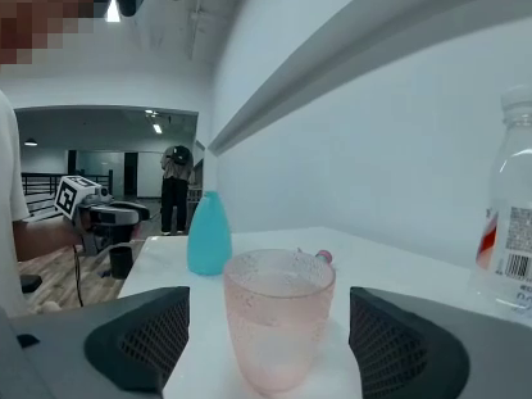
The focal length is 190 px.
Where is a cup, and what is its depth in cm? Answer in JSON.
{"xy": [263, 297], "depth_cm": 10.1}
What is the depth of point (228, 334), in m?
0.18
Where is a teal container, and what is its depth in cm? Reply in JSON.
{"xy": [209, 235], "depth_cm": 32.0}
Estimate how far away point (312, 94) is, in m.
0.91
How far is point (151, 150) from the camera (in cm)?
443.8
